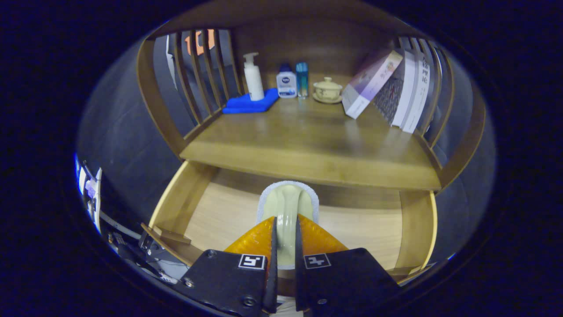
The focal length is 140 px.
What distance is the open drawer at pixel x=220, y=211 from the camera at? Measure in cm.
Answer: 26.8
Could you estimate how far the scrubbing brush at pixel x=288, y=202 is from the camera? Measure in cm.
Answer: 14.1
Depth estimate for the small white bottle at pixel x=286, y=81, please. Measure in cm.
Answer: 35.9
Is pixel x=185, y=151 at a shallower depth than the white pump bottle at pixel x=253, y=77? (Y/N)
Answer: Y
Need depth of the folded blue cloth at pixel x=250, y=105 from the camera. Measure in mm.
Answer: 346
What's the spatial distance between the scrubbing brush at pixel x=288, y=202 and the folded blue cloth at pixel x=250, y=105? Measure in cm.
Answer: 31.7
